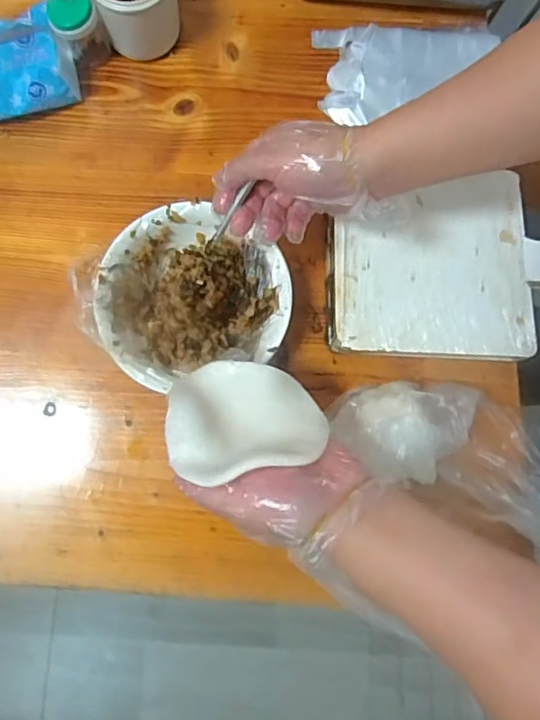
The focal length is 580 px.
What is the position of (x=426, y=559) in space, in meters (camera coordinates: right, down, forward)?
(0.087, 0.106, 0.375)

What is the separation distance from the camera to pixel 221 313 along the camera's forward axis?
539 mm

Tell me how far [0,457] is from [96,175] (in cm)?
28.8

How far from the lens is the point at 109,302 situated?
50.4cm

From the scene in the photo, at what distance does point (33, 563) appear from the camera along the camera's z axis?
1.774 ft

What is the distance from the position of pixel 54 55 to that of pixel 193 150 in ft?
0.551

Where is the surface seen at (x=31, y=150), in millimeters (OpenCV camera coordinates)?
(-256, -226, 565)

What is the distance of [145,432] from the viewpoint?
0.554m

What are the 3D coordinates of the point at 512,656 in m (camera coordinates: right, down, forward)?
(0.119, 0.139, 0.342)

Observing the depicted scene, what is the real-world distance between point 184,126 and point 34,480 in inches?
14.83

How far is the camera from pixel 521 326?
1.783ft

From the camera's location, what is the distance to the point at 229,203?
1.484 ft

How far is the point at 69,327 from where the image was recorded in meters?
0.558

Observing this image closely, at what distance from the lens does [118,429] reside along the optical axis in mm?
554

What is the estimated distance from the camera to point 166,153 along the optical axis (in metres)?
0.576
